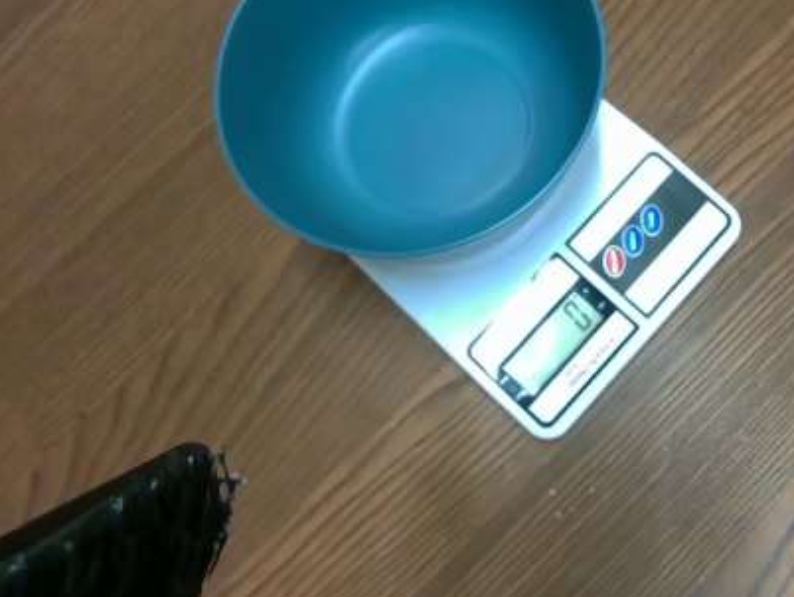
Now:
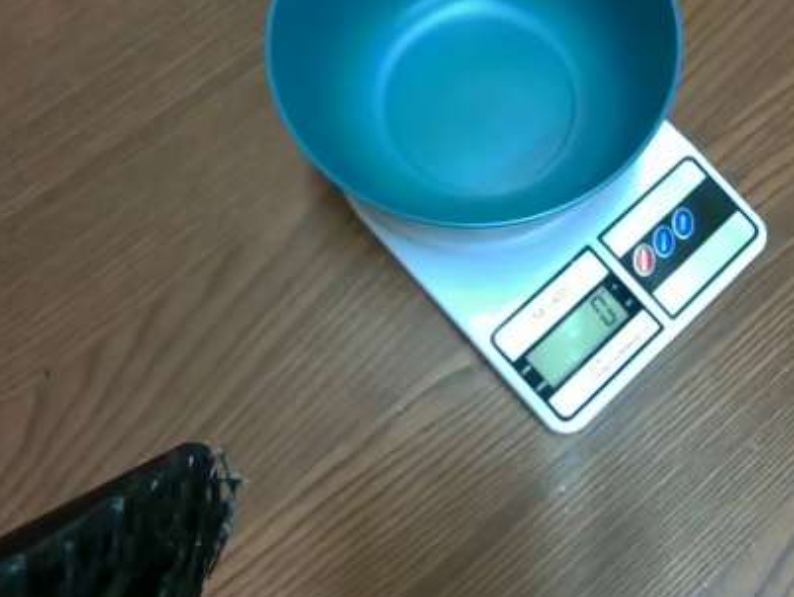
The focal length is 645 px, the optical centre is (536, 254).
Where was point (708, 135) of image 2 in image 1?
[676, 127]
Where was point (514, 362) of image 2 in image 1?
[492, 374]
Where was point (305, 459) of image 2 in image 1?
[310, 479]
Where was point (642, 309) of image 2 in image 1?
[616, 310]
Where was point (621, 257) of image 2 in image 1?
[590, 261]
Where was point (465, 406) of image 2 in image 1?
[453, 418]
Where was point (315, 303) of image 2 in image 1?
[309, 331]
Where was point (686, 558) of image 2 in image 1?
[680, 554]
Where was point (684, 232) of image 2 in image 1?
[653, 229]
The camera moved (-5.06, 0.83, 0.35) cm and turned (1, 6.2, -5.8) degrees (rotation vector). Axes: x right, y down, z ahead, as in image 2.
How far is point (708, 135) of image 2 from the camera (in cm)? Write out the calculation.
In image 1: (676, 127)
Lens distortion: small
Without the rotation = (676, 127) rotated by (-1, -6.2, 5.8) degrees = (615, 152)
Disparity in x = 615 - 708 = -93 px
Pixels from centre = 615 - 536 = 79 px
Depth = (focal length · move right - pixels from centre · move ahead) / disparity = (645 · (-5.06) - 79 · 0.35) / (-93) = (-3263.7 - 27.65) / (-93) = -3291.35 / (-93) = 35.4 cm
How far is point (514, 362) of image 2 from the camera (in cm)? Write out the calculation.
In image 1: (492, 374)
Lens distortion: small
Without the rotation = (492, 374) rotated by (-1, -6.2, 5.8) degrees = (408, 379)
Disparity in x = 408 - 514 = -106 px
Pixels from centre = 408 - 536 = -128 px
Depth = (focal length · move right - pixels from centre · move ahead) / disparity = (645 · (-5.06) - (-128) · 0.35) / (-106) = (-3263.7 - (-44.8)) / (-106) = -3218.9 / (-106) = 30.4 cm
